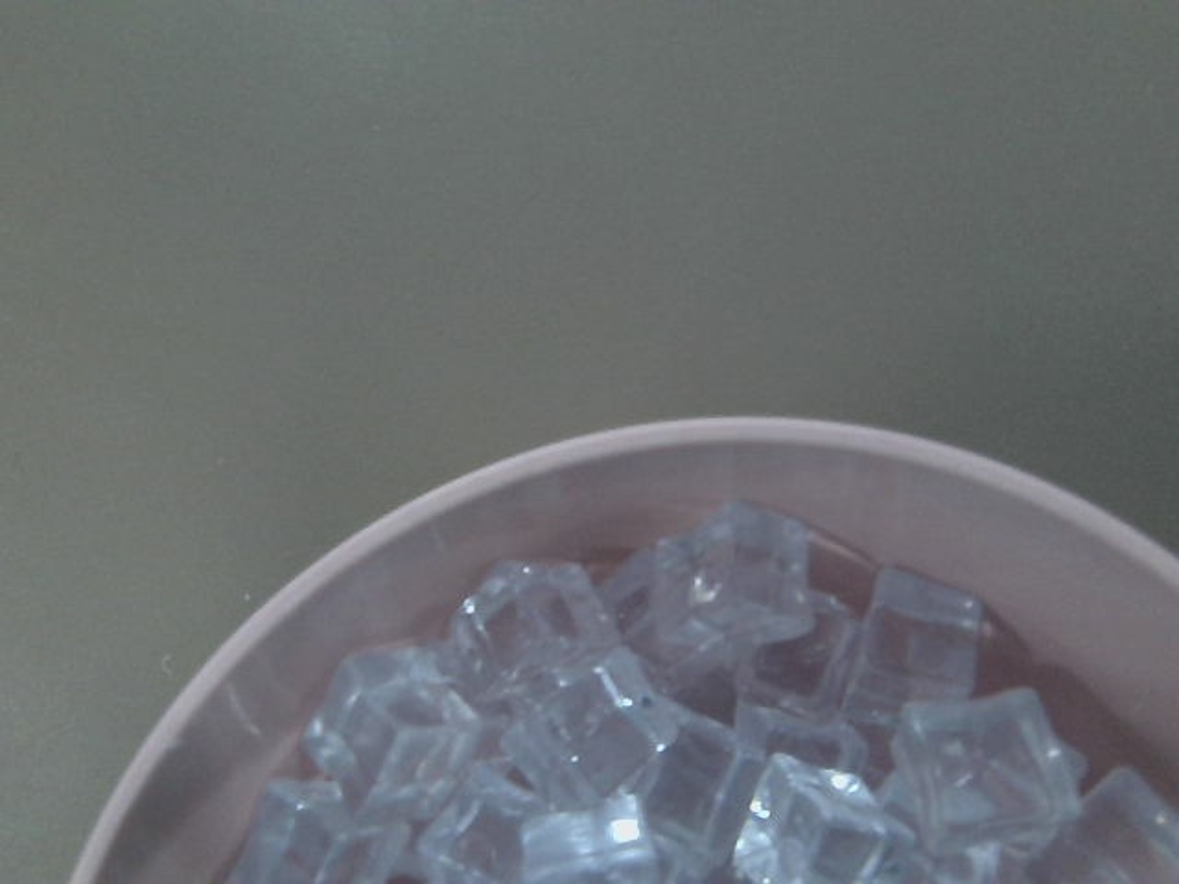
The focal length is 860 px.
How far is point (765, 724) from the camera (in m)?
0.165
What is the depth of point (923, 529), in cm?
17.8
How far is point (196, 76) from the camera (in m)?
0.239
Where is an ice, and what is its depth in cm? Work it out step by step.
Pixel: (592, 846)
Edges: (524, 839), (651, 839)
Span in pixels = 651 − 524 = 127 px
Real span ≈ 2.4 cm
Distance = focal length × real span ÷ span in pixels = 860 × 2.4 ÷ 127 = 16.3 cm
